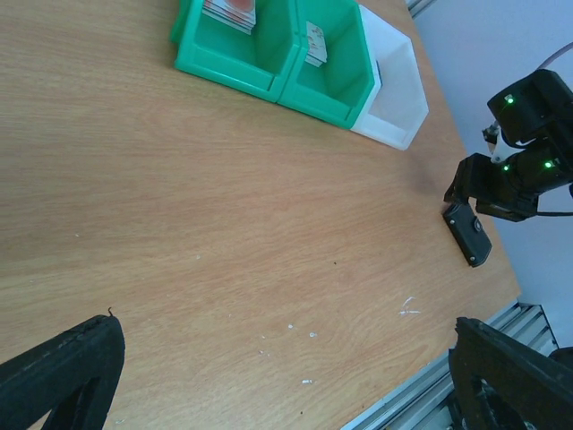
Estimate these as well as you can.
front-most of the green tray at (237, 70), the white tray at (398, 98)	The green tray.
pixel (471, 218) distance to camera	62.1 cm.
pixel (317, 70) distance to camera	51.3 cm.
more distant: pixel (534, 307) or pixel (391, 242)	Pixel (534, 307).
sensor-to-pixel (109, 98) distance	31.8 cm.
